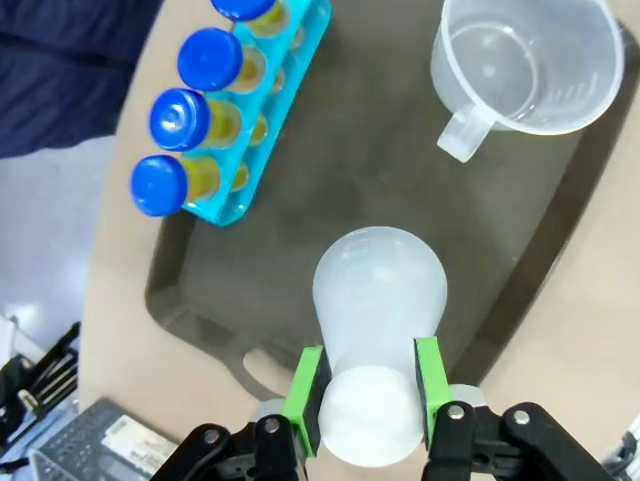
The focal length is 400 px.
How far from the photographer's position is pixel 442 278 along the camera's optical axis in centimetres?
22.7

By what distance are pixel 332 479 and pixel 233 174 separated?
33.5cm

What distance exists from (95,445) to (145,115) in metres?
0.338

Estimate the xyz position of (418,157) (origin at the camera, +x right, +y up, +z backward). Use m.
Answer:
(0.072, 0.061, -0.286)

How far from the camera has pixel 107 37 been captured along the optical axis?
13.38 inches

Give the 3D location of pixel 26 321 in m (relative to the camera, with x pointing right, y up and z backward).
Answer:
(-1.531, -0.403, -1.683)

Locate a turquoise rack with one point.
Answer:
(267, 109)

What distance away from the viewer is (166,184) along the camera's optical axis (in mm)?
203

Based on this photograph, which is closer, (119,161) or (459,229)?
(459,229)

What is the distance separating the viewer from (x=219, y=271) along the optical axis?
1.118 ft

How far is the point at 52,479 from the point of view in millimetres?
350

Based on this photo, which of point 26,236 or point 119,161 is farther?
point 26,236

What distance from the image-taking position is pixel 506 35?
0.819 ft

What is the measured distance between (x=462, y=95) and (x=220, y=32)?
12.3cm

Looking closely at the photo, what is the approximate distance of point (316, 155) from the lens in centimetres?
30.0

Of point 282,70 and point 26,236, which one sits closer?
point 282,70

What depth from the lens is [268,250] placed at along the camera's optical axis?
12.86 inches

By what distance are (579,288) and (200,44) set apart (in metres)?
0.328
